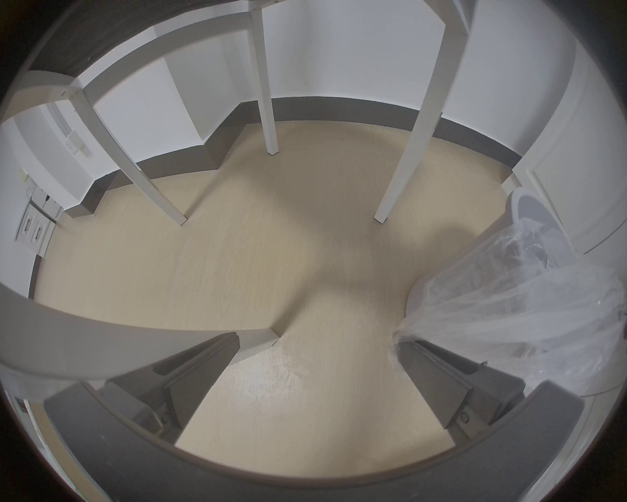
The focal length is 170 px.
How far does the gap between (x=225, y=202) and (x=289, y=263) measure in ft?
0.791

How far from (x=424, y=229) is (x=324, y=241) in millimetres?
242

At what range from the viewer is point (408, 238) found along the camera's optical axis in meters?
0.342

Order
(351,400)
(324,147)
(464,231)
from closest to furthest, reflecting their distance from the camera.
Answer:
1. (351,400)
2. (464,231)
3. (324,147)

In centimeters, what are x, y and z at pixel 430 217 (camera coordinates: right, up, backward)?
(29.4, 8.6, -36.6)

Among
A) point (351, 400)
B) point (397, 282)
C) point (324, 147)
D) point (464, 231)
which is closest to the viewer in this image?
point (351, 400)

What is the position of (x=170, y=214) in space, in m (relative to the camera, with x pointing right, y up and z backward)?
(-0.343, 0.089, -0.325)

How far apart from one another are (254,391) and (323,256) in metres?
0.281

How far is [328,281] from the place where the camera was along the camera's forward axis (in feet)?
1.014

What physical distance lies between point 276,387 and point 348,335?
15.6 cm

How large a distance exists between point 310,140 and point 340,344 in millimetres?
570

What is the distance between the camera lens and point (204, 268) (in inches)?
12.64

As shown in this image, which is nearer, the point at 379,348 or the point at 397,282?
the point at 379,348

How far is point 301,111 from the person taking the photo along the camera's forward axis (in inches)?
20.40

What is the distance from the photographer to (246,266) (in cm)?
32.3

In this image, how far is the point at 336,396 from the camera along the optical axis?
229 millimetres

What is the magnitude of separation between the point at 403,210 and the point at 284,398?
461 millimetres

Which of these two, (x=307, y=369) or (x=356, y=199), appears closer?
(x=307, y=369)

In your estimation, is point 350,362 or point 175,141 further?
point 175,141

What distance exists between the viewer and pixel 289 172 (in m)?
0.425

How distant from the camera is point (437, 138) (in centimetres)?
52.5

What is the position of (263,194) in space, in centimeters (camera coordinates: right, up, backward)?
(-12.3, 14.2, -39.6)

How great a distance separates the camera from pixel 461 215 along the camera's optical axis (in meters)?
0.369
